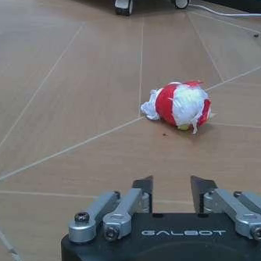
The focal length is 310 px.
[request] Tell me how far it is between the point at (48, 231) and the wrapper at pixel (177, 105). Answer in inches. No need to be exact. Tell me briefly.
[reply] ~7 in
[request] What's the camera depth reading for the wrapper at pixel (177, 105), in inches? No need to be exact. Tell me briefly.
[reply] It's 14 in away.
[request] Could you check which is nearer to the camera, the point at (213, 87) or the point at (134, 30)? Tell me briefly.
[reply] The point at (213, 87), it seems.
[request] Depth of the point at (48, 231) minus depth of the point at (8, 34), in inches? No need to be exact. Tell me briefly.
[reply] -15 in, approximately.
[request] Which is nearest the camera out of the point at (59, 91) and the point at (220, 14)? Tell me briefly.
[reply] The nearer one is the point at (59, 91).
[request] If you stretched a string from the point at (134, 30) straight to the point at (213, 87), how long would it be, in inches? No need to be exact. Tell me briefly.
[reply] About 13 in, straight-line.
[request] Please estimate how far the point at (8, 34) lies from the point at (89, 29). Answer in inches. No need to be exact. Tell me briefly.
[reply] About 7 in, straight-line.
